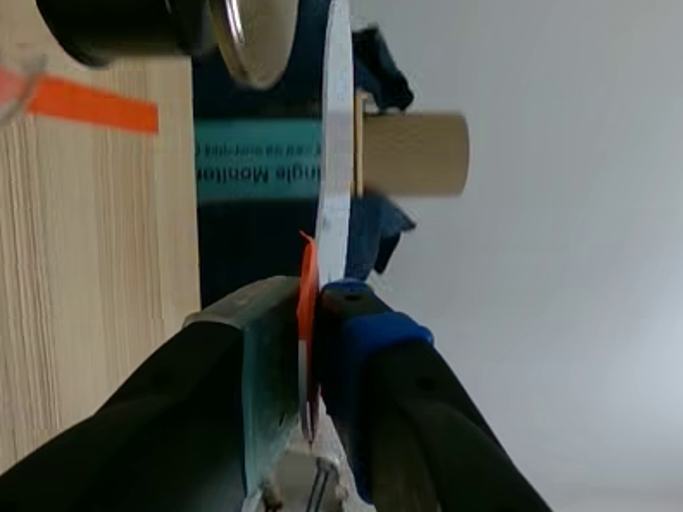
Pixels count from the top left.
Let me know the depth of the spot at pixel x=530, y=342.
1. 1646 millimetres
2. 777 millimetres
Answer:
1. 1646 millimetres
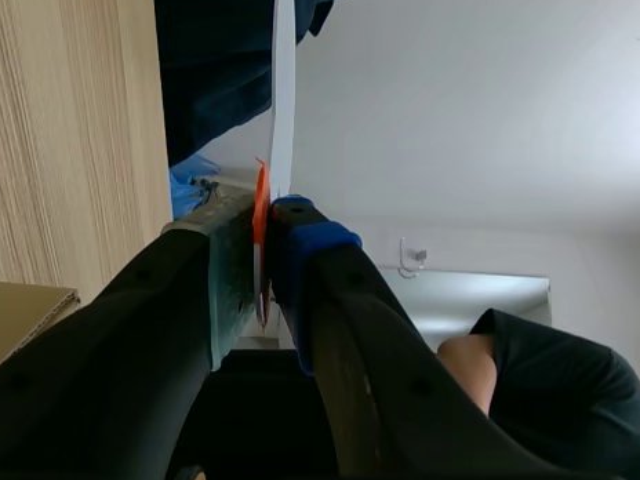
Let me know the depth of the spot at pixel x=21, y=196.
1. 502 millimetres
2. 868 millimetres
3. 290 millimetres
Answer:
3. 290 millimetres
